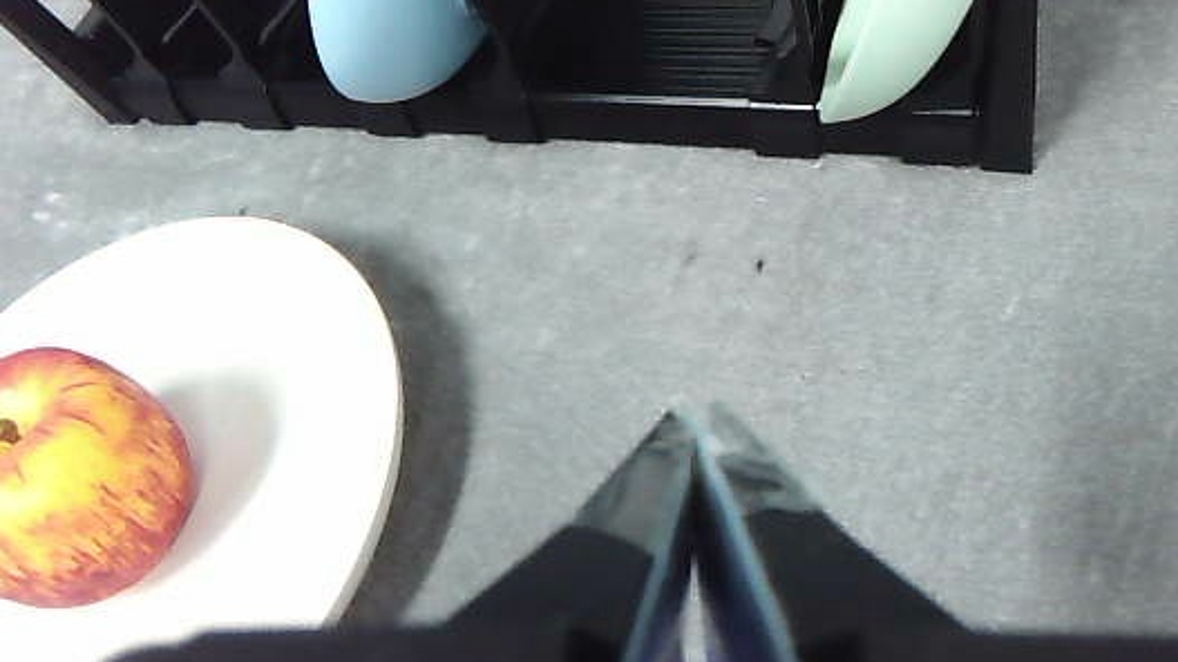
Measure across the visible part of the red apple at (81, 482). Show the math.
Actual size ≈ 7.4 cm
Edge pixels: (81, 352), (81, 604)
Apparent size = 604 - 352 = 252 px
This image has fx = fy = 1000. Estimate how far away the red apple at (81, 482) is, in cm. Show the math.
Depth = focal length · actual size / apparent size = 1000 · 7.4 / 252 = 29.4 cm
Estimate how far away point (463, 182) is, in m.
0.389
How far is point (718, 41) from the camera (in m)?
0.387
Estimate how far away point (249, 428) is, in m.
0.343
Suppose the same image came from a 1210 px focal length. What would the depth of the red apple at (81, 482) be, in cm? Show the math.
Depth = focal length · actual size / apparent size = 1210 · 7.4 / 252 = 35.5 cm
